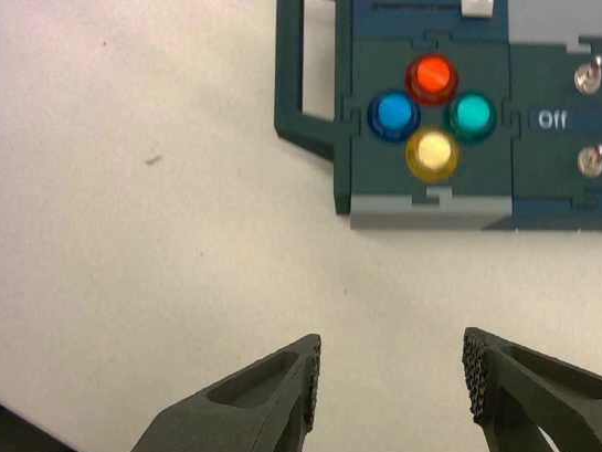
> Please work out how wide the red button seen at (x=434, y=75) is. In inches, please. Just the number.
1.2
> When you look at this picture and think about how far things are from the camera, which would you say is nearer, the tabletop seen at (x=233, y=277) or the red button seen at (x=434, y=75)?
red button
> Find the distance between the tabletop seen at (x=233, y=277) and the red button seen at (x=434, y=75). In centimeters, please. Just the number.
20.6
